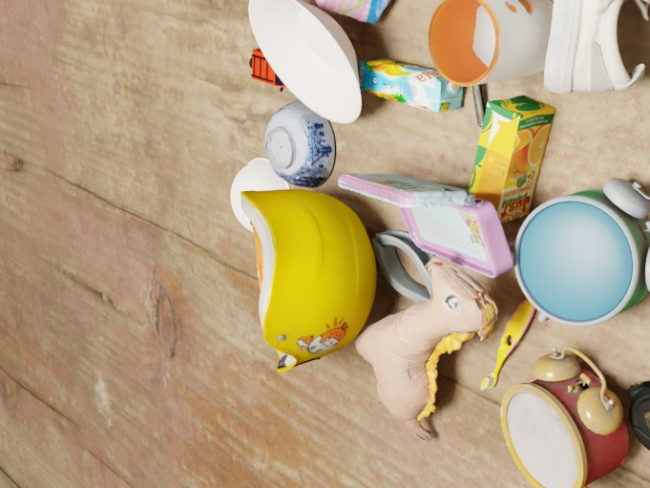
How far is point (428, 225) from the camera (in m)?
0.850
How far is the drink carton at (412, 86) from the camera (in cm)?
94.1
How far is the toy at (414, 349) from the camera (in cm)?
94.8
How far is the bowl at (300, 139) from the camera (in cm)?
109.6
